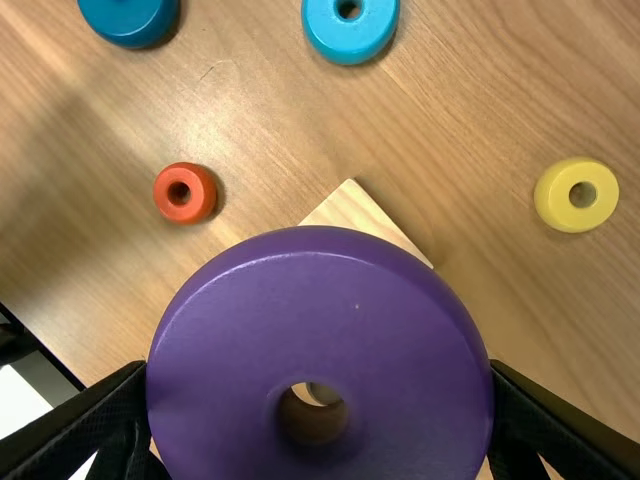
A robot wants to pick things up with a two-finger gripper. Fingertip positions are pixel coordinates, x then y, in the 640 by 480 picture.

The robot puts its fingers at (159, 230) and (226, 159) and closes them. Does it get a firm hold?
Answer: Yes

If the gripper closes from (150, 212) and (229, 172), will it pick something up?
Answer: Yes

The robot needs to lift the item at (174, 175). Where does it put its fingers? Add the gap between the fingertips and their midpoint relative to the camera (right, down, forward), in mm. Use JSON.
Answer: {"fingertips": [[185, 148], [194, 237]], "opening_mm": 65, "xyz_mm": [-90, -35, 282]}

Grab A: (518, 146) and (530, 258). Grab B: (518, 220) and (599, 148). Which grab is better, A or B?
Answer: B

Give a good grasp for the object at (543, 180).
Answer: [[559, 246], [575, 142]]

